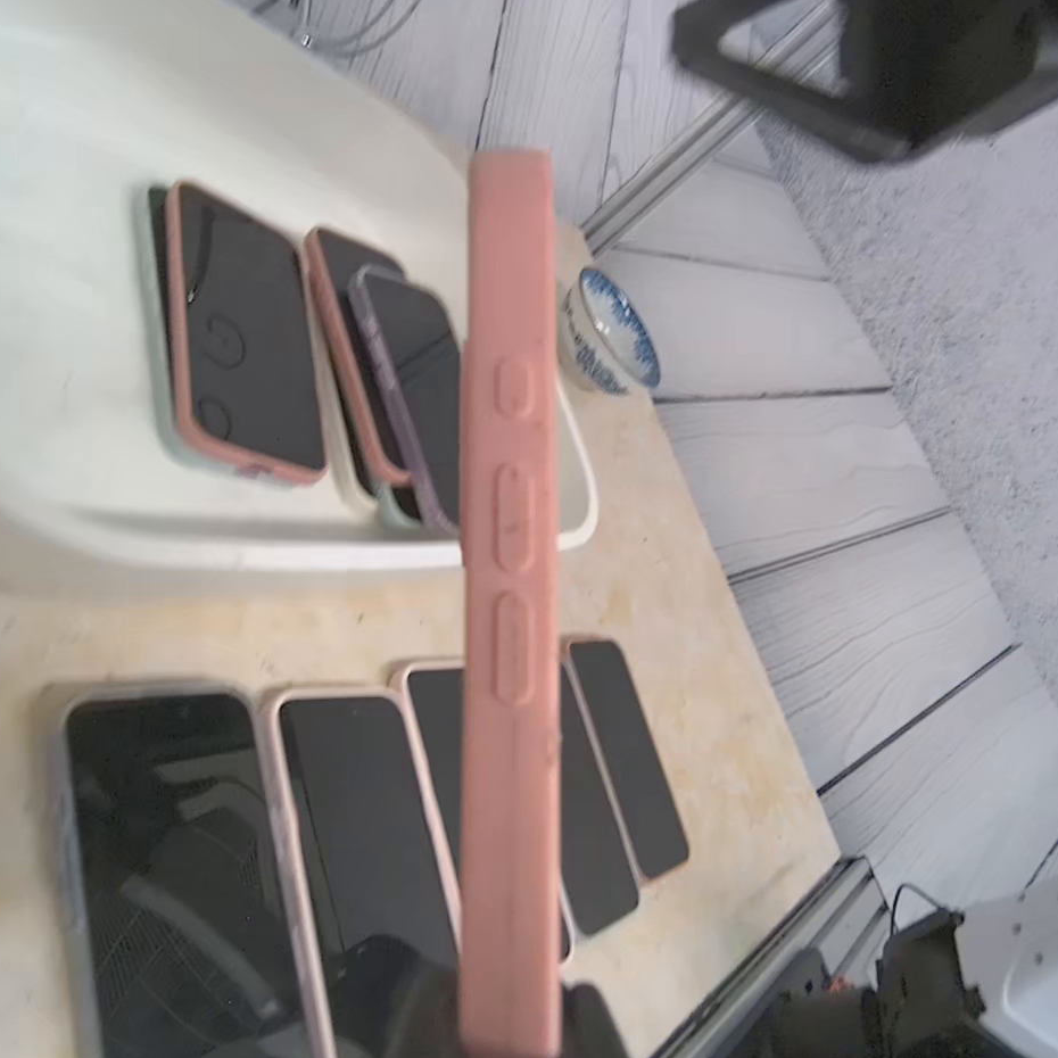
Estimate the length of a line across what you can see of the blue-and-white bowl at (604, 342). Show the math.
Physical size ≈ 10.0 cm
Opposite edges: (574, 283), (627, 390)
Apparent size = √((627 - 574)² + (390 - 283)²) = 119 px
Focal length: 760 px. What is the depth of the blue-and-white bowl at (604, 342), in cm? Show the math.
Distance = focal length × physical size / apparent size = 760 × 10.0 / 119 = 63.9 cm
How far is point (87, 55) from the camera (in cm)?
35.1
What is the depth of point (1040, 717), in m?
0.698
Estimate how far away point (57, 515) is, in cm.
20.0
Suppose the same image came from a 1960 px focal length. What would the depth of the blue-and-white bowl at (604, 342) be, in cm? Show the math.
Distance = focal length × physical size / apparent size = 1960 × 10.0 / 119 = 164.7 cm
